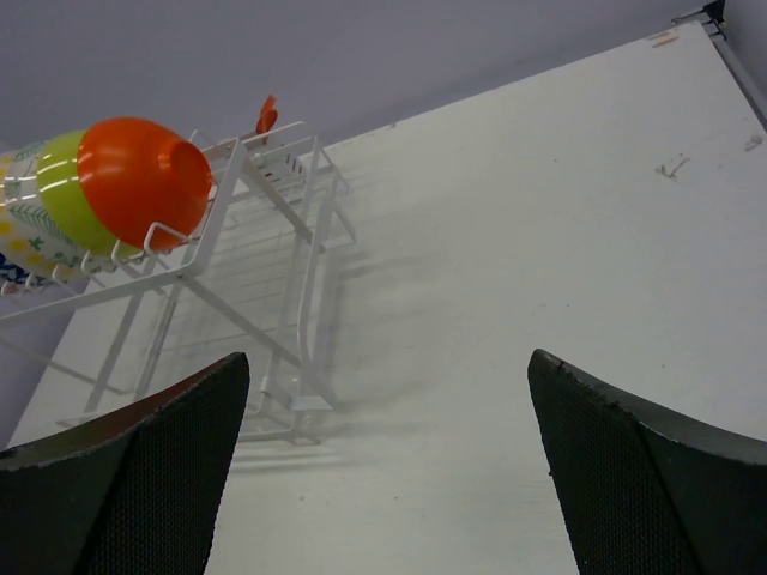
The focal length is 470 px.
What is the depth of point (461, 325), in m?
0.519
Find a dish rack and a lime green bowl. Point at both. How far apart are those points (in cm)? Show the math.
Dish rack: pixel (246, 284), depth ≈ 71.5 cm
Lime green bowl: pixel (60, 186), depth ≈ 35.3 cm
Offset across the image ≈ 7.3 cm
Depth offset = 71.5 − 35.3 = 36.2 cm
Distance = √(offset across the image² + depth offset²) = √(7.3² + 36.2²) = 36.9 cm
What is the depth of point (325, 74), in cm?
74.9
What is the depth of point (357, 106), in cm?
79.3
